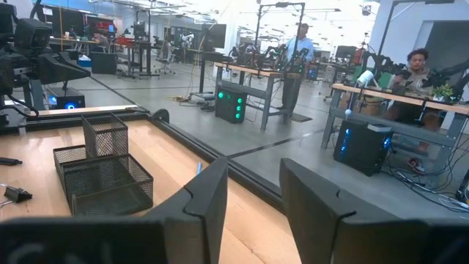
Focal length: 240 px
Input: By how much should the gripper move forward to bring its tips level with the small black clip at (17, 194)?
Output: 20.7 cm
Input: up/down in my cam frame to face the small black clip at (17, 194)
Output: Down
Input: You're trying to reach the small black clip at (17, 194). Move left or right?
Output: Left
